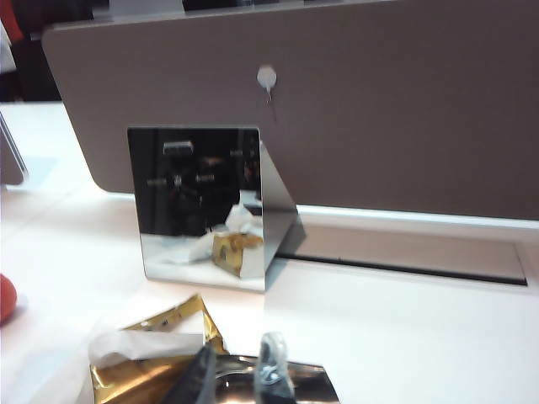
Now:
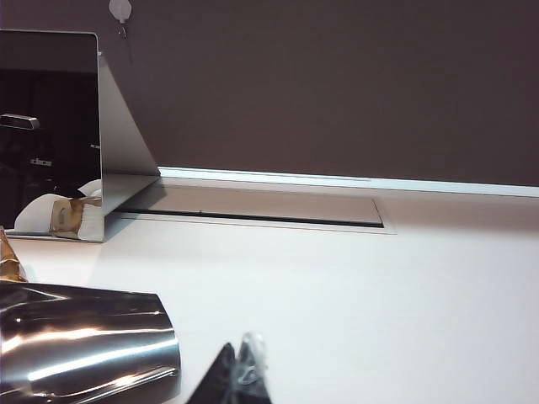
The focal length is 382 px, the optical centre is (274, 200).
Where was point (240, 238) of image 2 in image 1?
[382, 293]
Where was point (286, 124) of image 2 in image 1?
[422, 169]
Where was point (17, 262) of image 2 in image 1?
[220, 337]
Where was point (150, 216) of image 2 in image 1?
[298, 262]
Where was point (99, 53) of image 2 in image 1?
[261, 142]
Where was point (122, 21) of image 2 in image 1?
[268, 89]
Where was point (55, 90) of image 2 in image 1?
[227, 173]
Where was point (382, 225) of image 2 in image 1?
[526, 283]
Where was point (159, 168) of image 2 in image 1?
[296, 207]
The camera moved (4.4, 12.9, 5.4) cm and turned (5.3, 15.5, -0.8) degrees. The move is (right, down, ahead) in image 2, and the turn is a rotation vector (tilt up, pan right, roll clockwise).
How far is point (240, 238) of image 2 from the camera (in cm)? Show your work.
Same point in image 1: (382, 293)
Lens distortion: small
Without the rotation = (382, 293) rotated by (-5.3, -15.5, 0.8) degrees = (276, 328)
Shift in y = 328 − 238 = 90 px
Pixels from centre = 328 − 200 = 128 px
Depth = (focal length × move down − pixels from centre × move ahead) / shift = (382 × 12.9 − 128 × 5.4) / 90 = (4927.8 − 691.2) / 90 = 4236.6 / 90 = 47.1 cm
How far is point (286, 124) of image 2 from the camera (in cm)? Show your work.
Same point in image 1: (422, 169)
Lens distortion: small
Without the rotation = (422, 169) rotated by (-5.3, -15.5, 0.8) degrees = (312, 207)
Shift in y = 207 − 124 = 83 px
Pixels from centre = 207 − 200 = 7 px
Depth = (focal length × move down − pixels from centre × move ahead) / shift = (382 × 12.9 − 7 × 5.4) / 83 = (4927.8 − 37.8) / 83 = 4890 / 83 = 58.9 cm
